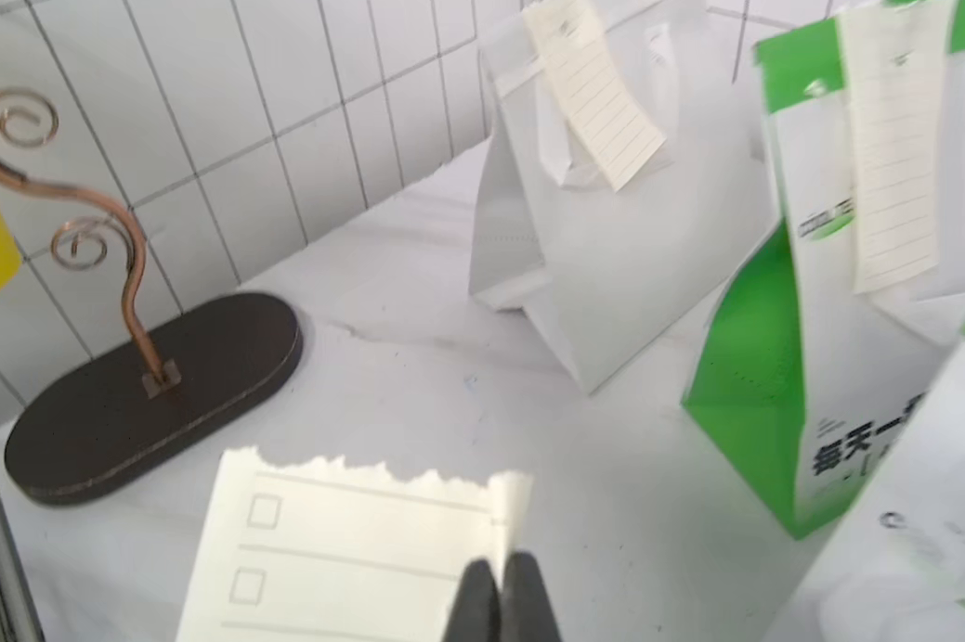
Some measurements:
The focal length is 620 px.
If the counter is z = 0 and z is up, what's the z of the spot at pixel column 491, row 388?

Its height is 0.0 centimetres.

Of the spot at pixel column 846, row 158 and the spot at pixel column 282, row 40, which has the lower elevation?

The spot at pixel column 282, row 40 is lower.

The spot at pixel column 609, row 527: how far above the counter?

It's 0.0 centimetres up.

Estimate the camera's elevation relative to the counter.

It's 37.4 centimetres up.

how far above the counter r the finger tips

The drop is 27.6 centimetres.

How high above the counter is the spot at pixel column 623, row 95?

Its height is 16.6 centimetres.

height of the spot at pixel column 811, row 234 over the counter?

Its height is 17.9 centimetres.

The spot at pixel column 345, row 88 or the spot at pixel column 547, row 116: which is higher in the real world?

It's the spot at pixel column 547, row 116.

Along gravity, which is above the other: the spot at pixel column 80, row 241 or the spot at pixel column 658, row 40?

It's the spot at pixel column 658, row 40.

